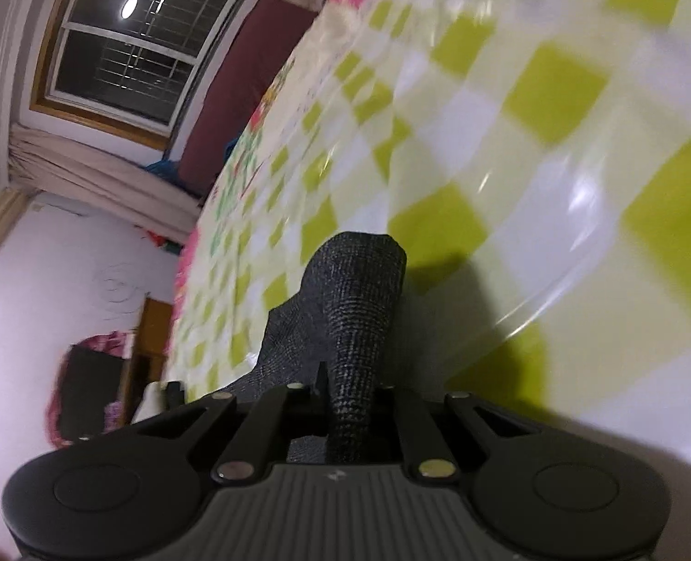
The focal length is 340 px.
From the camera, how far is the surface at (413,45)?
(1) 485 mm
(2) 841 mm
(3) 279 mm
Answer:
(3) 279 mm
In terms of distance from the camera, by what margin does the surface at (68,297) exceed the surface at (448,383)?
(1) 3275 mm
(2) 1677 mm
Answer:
(2) 1677 mm
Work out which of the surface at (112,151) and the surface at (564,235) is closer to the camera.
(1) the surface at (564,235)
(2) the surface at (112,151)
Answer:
(1) the surface at (564,235)
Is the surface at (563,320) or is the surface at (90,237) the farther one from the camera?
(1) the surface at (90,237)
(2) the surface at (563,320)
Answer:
(1) the surface at (90,237)
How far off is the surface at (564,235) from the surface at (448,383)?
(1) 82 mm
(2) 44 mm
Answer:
(1) 82 mm
